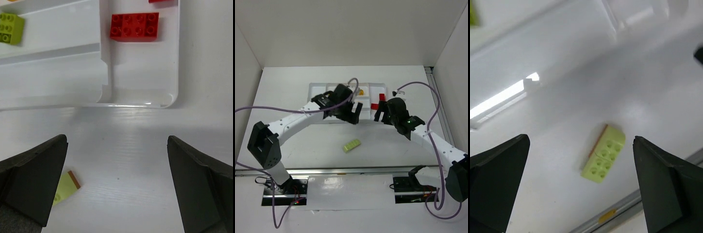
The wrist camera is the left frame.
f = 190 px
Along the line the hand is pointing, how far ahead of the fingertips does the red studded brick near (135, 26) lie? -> 16.5 centimetres.
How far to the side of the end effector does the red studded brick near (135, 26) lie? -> 2.0 centimetres right.
